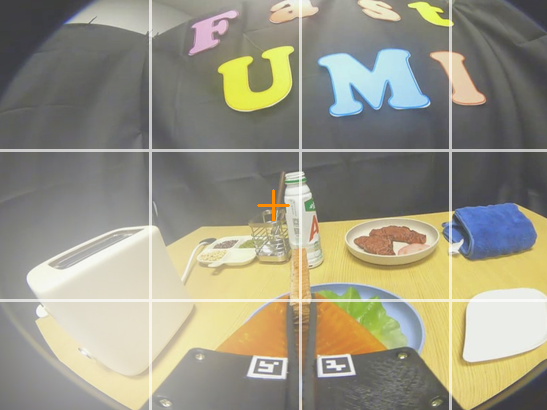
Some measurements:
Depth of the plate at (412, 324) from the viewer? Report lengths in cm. ~18 centimeters
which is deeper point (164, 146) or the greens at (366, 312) point (164, 146)
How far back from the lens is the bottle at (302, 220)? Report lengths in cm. ~40 centimeters
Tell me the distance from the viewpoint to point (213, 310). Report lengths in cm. ~32 centimeters
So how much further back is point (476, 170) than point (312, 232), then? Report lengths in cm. ~12 centimeters
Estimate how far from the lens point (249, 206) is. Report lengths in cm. ~84 centimeters
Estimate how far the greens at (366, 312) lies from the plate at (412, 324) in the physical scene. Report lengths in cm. ~6 centimeters
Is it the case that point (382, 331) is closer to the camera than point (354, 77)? yes
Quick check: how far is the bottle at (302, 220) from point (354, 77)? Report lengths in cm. ~62 centimeters
